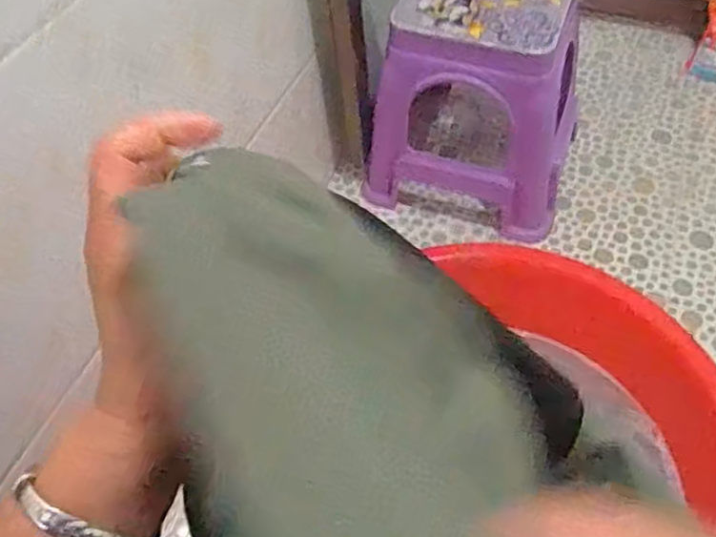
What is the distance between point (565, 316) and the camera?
83.3cm

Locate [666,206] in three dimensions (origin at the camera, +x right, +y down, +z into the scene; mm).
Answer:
(535, -108, 1087)

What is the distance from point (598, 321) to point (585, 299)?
0.102ft

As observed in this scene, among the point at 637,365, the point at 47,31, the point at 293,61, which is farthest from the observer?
the point at 293,61

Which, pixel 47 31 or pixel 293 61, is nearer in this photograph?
pixel 47 31

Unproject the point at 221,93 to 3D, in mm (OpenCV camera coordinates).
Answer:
(-161, -213, 807)

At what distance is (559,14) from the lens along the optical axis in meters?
0.880

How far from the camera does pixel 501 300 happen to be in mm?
871

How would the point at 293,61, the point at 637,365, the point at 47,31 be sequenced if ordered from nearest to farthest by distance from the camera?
the point at 47,31 → the point at 637,365 → the point at 293,61

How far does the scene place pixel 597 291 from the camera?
0.805m

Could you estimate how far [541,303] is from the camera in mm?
850

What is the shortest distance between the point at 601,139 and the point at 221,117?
2.382 ft

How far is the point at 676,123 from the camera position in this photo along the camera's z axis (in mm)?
1201

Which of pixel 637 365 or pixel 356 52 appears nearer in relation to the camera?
pixel 637 365

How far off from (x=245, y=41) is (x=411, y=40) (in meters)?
0.235

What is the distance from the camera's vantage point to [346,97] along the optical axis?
1010mm

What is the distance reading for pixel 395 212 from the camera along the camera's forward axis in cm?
112.9

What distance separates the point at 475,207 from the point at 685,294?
1.200 ft

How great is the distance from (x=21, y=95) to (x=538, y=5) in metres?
0.673

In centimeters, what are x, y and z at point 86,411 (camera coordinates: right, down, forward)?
(-10.6, 5.6, 27.9)

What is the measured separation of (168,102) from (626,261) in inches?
28.46

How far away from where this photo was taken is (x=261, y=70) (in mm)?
864
